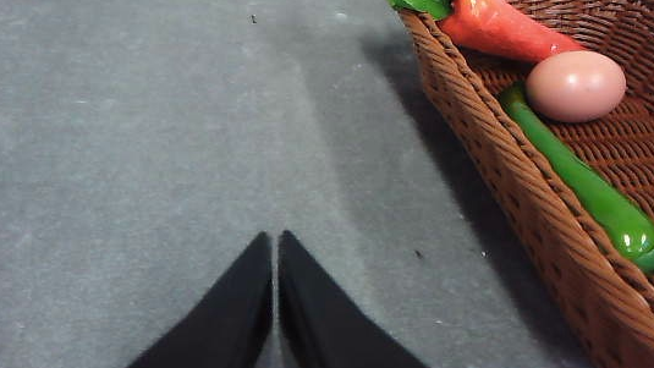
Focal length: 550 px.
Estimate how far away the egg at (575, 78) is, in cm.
33.8
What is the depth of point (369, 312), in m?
0.249
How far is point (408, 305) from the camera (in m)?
0.253
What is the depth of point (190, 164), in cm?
32.3
